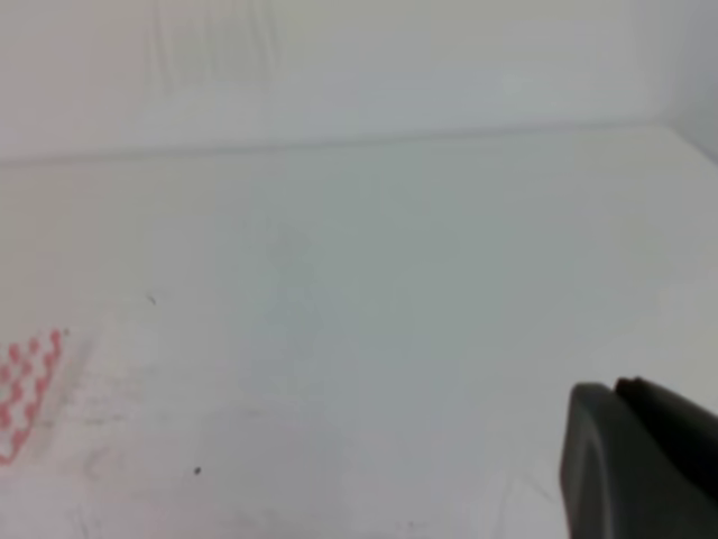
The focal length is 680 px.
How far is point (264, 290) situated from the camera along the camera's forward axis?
0.507 m

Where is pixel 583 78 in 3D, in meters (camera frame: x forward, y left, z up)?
(0.735, -0.253, 0.226)

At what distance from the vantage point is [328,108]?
0.741 metres

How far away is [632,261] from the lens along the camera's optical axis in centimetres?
51.7

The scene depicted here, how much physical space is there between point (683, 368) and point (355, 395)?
0.638ft

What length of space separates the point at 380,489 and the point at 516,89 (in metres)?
0.538

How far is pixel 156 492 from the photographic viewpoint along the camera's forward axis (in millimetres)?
335

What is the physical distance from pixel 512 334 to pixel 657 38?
0.453 m

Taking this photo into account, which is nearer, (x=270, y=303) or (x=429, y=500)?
(x=429, y=500)

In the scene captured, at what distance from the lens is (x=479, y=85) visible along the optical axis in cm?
73.5

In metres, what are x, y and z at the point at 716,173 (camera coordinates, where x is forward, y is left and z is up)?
(0.647, -0.348, 0.109)

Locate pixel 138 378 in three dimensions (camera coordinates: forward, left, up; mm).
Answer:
(418, 127, -55)

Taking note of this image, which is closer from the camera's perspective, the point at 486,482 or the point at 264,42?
the point at 486,482

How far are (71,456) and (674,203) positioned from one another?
1.692 ft

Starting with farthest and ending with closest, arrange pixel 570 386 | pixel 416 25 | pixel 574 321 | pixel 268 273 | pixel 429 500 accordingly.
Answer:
pixel 416 25 → pixel 268 273 → pixel 574 321 → pixel 570 386 → pixel 429 500

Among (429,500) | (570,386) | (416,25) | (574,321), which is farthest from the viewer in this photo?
(416,25)

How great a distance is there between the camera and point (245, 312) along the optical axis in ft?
1.576

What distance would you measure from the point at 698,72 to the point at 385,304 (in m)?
0.497

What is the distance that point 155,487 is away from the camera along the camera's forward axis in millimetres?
338

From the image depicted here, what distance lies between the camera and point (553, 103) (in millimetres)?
748

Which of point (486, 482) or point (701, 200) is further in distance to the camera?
point (701, 200)

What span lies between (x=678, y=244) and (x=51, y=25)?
1.994 feet

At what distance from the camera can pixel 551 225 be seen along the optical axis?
0.576 meters
